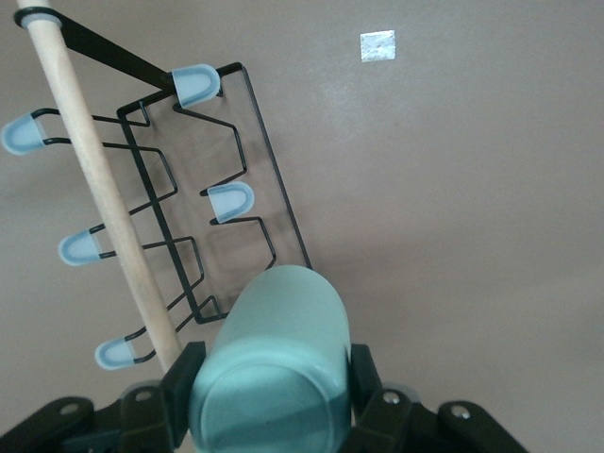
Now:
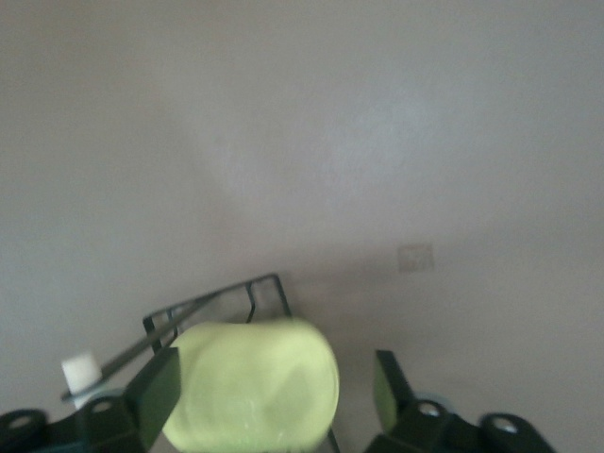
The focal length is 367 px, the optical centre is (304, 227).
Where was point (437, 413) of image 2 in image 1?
on the gripper
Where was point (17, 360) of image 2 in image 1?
[2, 163]
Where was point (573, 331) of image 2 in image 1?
[522, 118]
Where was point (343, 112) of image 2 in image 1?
out of view
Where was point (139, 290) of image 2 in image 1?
[113, 88]
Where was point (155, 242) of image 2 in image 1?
[126, 38]
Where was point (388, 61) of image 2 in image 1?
out of view
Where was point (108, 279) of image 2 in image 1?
[83, 79]
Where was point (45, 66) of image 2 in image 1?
out of view
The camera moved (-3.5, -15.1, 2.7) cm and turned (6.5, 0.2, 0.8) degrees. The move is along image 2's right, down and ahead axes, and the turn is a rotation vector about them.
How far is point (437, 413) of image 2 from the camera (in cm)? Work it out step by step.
In image 1: it moves with the camera, so can't triangulate
Estimated depth ~ 10.5 cm
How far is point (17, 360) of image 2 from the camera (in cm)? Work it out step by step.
In image 1: (2, 163)
Lens distortion: small
Corrected for the turn = (2, 163) rotated by (-6.5, -0.2, -0.8) degrees = (3, 209)
Disparity in y = 209 - 360 = -151 px
Pixels from centre = 209 - 227 = -18 px
Depth = (focal length * move down - pixels from centre * move ahead) / disparity = (367 * (-15.1) - (-18) * 2.7) / (-151) = (-5541.7 - (-48.6)) / (-151) = -5493.1 / (-151) = 36.4 cm
